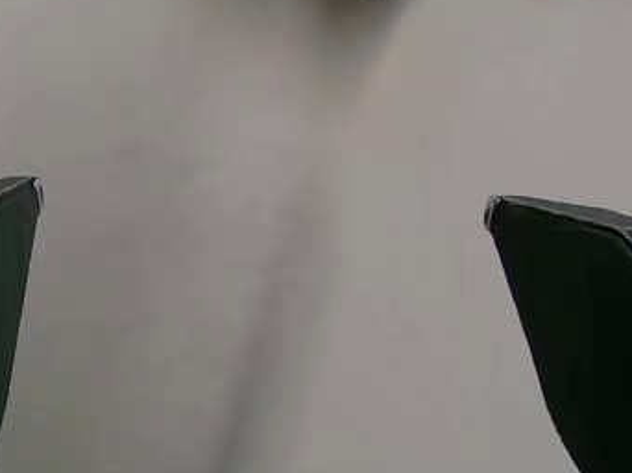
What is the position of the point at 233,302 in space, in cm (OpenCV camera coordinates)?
(-2.0, 1.6, 17.7)

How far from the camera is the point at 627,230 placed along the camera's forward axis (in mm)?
78

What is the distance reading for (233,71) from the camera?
18.0cm

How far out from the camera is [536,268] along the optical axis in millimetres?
94

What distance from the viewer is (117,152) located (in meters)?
0.161

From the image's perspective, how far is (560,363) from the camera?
9.0 centimetres

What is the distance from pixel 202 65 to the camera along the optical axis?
175 mm

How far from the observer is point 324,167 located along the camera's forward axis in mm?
195

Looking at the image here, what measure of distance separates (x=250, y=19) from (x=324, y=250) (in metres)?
0.062

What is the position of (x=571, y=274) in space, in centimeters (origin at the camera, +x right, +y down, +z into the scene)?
(2.8, 0.4, 8.6)

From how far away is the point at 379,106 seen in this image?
20.5 cm

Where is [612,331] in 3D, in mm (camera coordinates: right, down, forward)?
(30, 9, 80)

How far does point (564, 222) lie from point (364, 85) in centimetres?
12.3

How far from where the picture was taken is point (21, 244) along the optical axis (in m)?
0.090
